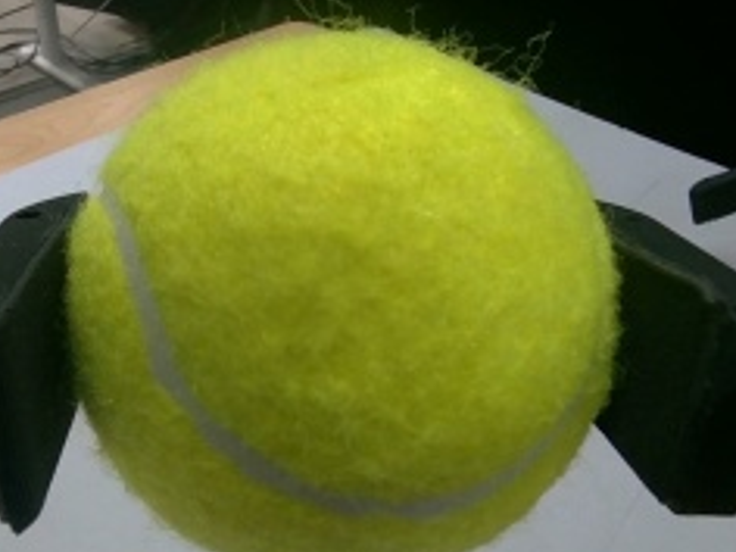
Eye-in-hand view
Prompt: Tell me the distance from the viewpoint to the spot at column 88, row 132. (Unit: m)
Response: ~0.501 meters

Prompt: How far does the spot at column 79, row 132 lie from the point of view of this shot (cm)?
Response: ~49.9 centimeters

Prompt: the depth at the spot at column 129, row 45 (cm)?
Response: ~208.7 centimeters

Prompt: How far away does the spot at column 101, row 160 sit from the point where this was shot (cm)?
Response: ~43.8 centimeters

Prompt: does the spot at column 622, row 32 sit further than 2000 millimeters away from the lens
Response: No

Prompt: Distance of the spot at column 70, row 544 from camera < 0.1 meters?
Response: No

